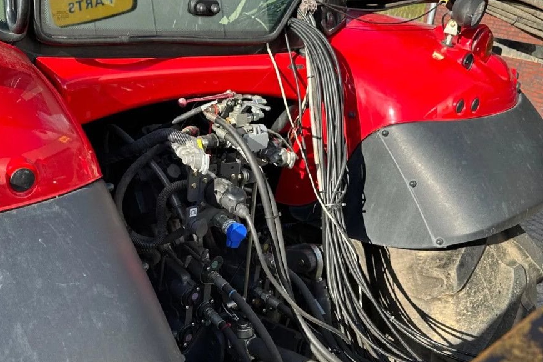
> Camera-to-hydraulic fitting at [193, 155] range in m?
Somewhere near 2.29 meters.
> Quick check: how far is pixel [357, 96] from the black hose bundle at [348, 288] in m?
Looks like 0.59 meters.
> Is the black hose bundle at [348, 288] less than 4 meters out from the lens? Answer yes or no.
Yes.
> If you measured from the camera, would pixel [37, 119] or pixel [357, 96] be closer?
Pixel [37, 119] is the nearer one.
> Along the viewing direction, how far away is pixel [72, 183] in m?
I'd say 1.94 meters.
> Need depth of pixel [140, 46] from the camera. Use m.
2.40 meters.
